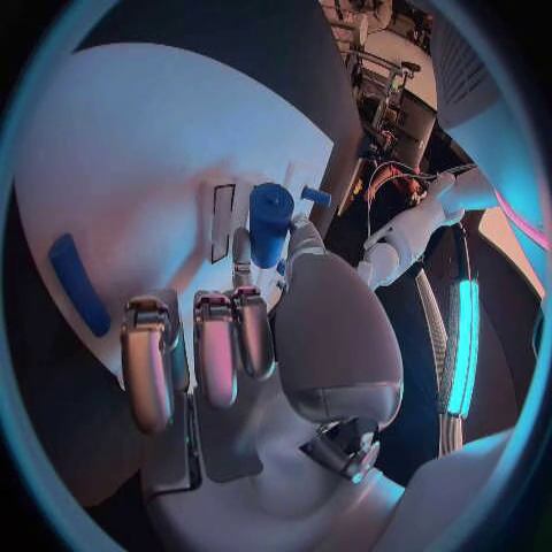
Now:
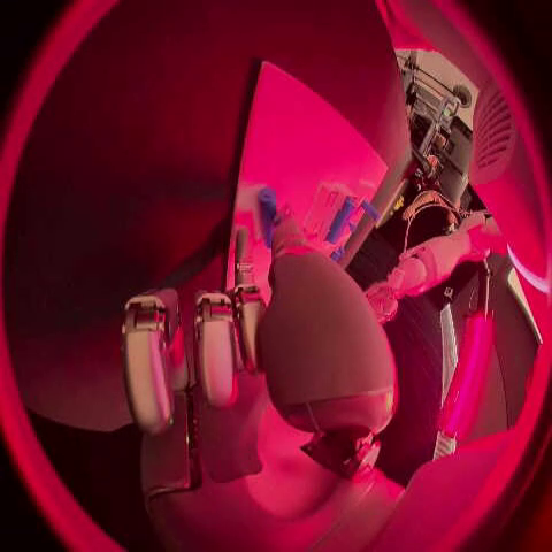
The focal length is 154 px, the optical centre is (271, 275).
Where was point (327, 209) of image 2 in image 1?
[222, 220]
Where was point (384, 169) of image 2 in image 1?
[330, 146]
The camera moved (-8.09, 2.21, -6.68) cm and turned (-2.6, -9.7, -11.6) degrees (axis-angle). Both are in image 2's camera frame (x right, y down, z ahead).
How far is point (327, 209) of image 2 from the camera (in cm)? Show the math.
Same point in image 1: (222, 220)
Lens distortion: too large to triangulate
Depth by eye ~ 18.1 cm
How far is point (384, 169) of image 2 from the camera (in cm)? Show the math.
Same point in image 1: (330, 146)
Lens distortion: too large to triangulate
Depth by eye ~ 27.2 cm
